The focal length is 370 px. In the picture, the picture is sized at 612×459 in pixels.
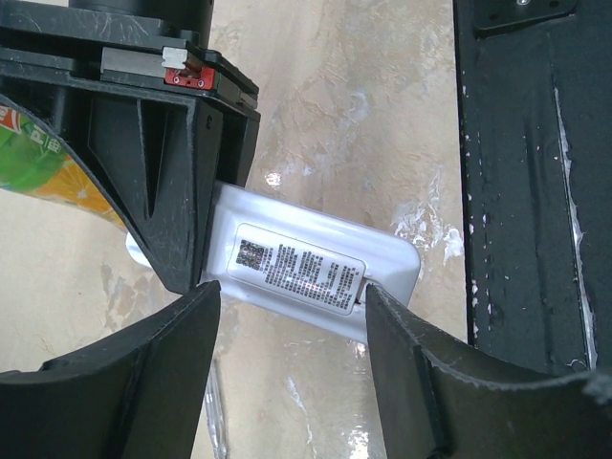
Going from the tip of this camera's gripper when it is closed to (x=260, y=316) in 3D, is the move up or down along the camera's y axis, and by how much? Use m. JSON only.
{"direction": "down", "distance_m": 0.042}

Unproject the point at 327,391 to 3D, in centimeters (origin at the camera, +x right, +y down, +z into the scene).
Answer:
(1.1, 11.2, 26.1)

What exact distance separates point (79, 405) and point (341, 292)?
0.103 m

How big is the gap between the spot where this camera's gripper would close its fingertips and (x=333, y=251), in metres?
0.024

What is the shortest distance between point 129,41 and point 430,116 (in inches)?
9.09

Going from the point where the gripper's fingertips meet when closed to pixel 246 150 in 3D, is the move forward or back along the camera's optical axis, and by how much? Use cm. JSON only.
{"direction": "forward", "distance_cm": 3.4}

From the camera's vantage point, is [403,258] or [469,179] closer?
[403,258]

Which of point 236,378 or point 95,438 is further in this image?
point 236,378

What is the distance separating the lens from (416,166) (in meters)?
0.287

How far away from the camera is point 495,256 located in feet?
0.806

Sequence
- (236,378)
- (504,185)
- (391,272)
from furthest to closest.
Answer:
1. (236,378)
2. (504,185)
3. (391,272)

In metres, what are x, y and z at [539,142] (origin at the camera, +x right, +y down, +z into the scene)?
(0.157, -0.062, 0.255)

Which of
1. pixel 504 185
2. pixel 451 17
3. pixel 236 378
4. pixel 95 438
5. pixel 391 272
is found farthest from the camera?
pixel 451 17

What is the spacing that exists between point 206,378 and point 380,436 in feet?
0.528

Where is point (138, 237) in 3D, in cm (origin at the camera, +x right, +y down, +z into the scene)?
(-7.2, 0.2, 15.4)

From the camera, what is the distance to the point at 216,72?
0.138 meters

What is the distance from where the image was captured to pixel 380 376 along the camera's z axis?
4.66 inches

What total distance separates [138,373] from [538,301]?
0.764 ft

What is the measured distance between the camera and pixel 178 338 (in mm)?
100

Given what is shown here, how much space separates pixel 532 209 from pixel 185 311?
23.0 cm

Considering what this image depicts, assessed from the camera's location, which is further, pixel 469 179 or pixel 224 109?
pixel 469 179

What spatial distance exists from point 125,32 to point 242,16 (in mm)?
326

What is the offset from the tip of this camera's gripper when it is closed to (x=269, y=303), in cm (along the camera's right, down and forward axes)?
(-1.0, 0.6, 1.0)

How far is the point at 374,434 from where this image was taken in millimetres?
243

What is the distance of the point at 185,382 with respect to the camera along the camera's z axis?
107mm

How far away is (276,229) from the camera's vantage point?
0.501 ft

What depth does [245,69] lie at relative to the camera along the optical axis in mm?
382
